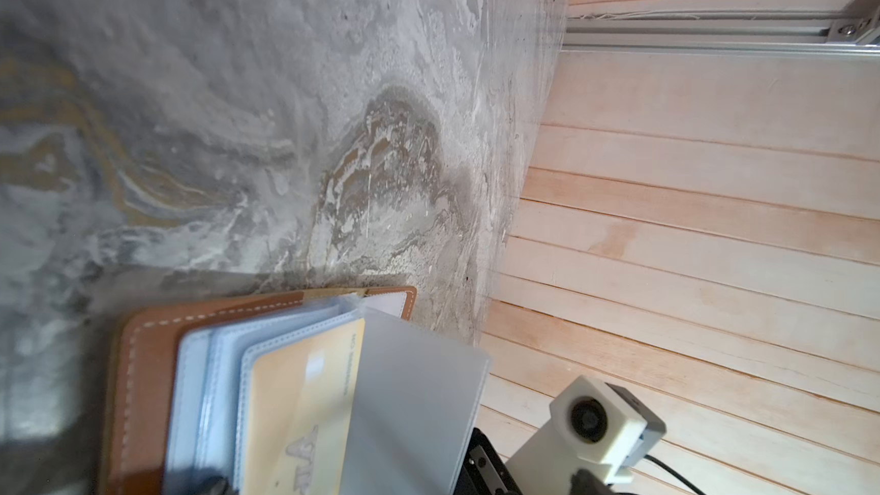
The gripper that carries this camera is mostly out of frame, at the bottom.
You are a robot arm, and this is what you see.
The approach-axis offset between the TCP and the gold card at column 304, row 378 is 3.3 centimeters.
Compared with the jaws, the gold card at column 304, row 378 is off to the left.
